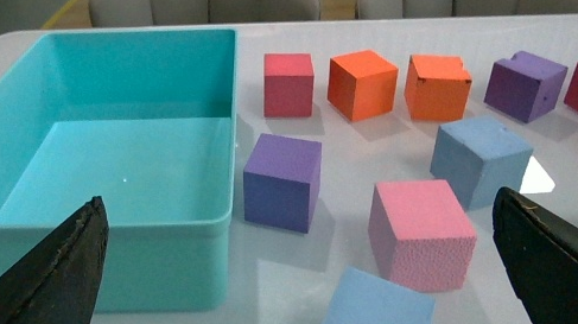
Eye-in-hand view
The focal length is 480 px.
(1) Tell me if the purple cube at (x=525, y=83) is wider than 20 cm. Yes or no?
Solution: no
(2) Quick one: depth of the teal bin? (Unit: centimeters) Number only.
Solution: 59.8
